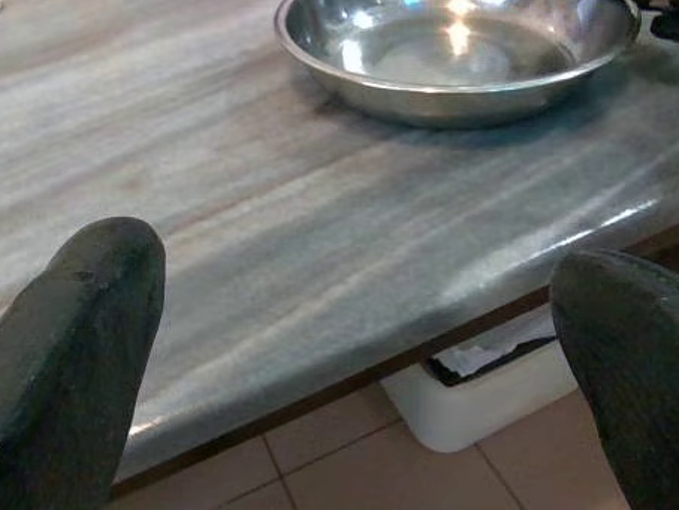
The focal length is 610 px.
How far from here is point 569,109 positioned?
268 mm

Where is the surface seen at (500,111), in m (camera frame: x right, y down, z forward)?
(0.066, -0.059, 0.247)

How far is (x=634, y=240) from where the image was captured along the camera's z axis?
0.23 meters

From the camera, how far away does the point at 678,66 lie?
28.6 cm

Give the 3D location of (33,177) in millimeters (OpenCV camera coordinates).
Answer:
(-133, -34, 255)

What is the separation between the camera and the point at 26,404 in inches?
2.27

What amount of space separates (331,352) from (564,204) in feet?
0.34

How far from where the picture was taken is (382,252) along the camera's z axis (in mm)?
211

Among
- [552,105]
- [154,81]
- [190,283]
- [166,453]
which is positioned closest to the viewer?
[166,453]

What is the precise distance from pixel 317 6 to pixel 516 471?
76.9 cm

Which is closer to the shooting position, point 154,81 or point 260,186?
point 260,186

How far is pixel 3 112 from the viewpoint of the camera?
300 millimetres

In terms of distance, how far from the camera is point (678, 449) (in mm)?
71

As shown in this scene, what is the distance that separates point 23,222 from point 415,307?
15.7 centimetres

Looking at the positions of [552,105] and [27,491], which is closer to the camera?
[27,491]

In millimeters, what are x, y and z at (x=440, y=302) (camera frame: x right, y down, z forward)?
(32, 15, 196)

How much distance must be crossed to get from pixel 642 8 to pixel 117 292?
0.27m

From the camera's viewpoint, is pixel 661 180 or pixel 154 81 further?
pixel 154 81

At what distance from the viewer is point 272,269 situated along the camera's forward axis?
0.21 m

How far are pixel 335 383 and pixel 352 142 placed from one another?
11.1 cm

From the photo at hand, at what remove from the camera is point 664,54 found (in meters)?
0.29

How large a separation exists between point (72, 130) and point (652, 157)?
256 millimetres

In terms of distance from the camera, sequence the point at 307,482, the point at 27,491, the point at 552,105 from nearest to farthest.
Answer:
the point at 27,491 < the point at 552,105 < the point at 307,482
